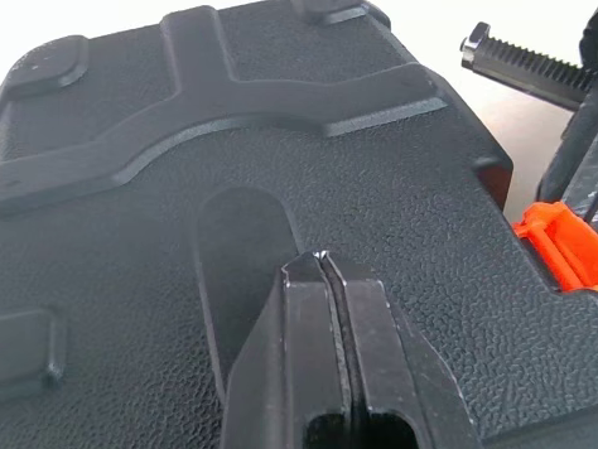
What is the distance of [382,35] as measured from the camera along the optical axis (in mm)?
175

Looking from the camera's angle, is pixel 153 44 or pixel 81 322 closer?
pixel 81 322

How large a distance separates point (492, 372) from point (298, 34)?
13.2 centimetres

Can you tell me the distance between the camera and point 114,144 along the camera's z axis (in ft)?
0.45

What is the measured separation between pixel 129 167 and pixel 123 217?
15 millimetres

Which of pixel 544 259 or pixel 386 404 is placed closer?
pixel 386 404

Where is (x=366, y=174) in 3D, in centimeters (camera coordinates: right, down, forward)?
(1.7, -1.3, 12.8)

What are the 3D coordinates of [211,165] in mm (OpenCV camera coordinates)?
(-23, -15, 132)

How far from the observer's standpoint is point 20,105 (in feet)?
0.55

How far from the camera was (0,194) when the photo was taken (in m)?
0.13

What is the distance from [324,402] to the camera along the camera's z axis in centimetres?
5.8

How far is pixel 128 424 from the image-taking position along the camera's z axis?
0.09 meters

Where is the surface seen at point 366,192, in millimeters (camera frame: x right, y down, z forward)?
(16, -8, 124)

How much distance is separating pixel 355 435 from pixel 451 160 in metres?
0.09

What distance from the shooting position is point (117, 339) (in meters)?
0.10

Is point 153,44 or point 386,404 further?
point 153,44

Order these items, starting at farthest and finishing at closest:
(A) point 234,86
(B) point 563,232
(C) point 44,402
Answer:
(A) point 234,86 > (B) point 563,232 > (C) point 44,402

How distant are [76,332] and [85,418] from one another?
0.064ft

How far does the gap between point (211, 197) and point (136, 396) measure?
0.169 feet

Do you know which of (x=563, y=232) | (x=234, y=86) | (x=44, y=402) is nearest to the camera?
(x=44, y=402)

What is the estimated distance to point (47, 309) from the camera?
105 millimetres

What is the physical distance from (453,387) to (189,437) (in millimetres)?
49

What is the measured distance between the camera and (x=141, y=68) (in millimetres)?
172
